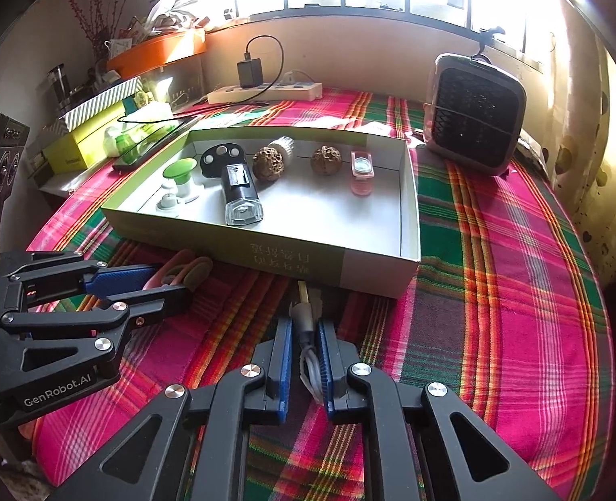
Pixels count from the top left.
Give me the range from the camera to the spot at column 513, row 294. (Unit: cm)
13.2

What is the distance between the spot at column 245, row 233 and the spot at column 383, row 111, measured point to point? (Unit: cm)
37.8

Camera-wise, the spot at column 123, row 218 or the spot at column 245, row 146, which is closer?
spot at column 123, row 218

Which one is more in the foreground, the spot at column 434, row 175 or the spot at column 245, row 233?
spot at column 245, row 233

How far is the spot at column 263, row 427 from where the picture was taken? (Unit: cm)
9.4

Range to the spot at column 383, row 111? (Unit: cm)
37.2

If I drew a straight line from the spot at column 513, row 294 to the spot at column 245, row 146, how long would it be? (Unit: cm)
28.5

